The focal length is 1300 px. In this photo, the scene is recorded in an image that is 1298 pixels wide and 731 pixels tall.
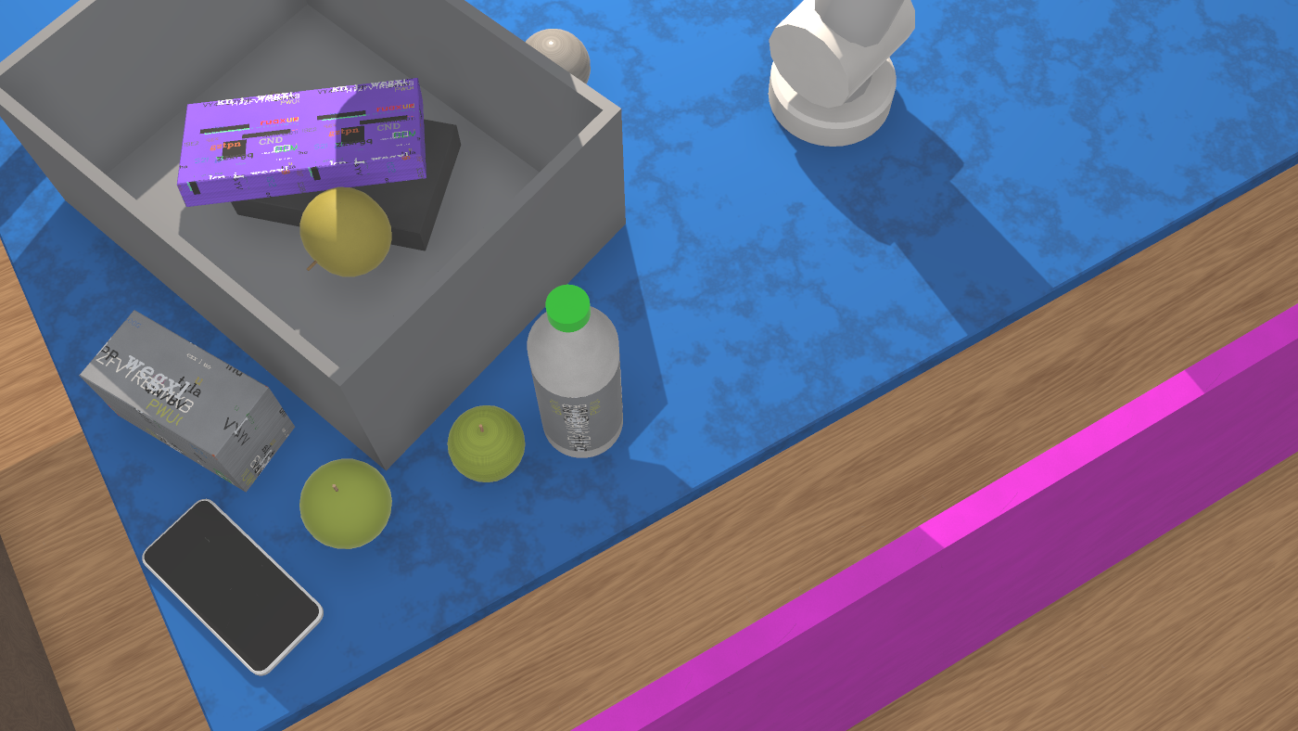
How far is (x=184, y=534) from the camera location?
1.019 metres

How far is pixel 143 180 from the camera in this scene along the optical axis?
1.162m

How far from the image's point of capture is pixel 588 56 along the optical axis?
1.168 m

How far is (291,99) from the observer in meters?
1.103

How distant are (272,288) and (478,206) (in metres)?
0.192

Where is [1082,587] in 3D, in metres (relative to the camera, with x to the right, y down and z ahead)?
(0.599, 0.307, 1.797)

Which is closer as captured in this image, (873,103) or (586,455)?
(586,455)

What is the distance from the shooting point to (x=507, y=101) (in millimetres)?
1097

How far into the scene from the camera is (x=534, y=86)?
104.1cm

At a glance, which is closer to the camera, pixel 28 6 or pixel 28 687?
pixel 28 6

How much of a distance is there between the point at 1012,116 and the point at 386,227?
0.575 meters

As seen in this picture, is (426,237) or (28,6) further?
(28,6)

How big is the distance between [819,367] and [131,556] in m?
1.166

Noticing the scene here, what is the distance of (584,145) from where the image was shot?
97.7 centimetres

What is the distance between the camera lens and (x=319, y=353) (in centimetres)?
90.5

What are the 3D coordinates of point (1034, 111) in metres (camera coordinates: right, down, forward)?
(0.354, -0.233, 1.193)

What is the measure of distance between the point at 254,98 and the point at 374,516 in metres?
0.384

